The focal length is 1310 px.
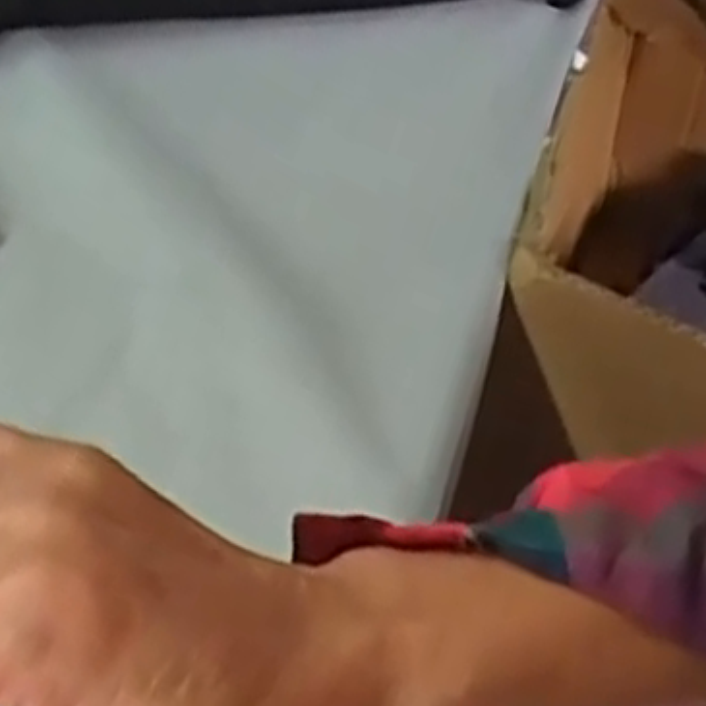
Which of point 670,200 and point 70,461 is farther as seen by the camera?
point 670,200

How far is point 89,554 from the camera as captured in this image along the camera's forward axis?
236mm

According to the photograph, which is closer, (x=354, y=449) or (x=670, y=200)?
(x=354, y=449)

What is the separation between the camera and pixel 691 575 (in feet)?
1.003

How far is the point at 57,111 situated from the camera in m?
0.568

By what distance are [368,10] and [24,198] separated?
0.185 m

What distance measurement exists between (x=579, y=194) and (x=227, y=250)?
1.990 ft

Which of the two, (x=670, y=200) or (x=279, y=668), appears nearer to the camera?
(x=279, y=668)

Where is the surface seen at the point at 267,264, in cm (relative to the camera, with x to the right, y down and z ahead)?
(-3.5, -3.6, 53.1)

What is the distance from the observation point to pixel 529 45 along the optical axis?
1.975ft

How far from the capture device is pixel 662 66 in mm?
998

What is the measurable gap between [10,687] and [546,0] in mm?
467

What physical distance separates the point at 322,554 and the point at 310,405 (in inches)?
8.22

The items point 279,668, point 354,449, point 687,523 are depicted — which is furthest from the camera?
point 354,449

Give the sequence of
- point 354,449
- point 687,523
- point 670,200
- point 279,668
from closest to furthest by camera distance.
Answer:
point 279,668 < point 687,523 < point 354,449 < point 670,200

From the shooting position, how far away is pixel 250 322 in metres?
0.512

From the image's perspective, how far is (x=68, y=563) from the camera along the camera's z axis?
0.754 ft

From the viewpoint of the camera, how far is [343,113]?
0.576 metres

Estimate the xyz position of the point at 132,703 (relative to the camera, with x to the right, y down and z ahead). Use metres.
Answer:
(-0.039, 0.062, 0.230)

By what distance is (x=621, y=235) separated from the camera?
112.4 centimetres

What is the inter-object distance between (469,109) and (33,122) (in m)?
0.190

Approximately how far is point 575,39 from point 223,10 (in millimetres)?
162

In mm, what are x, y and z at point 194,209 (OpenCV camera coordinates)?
(-66, -59, 545)
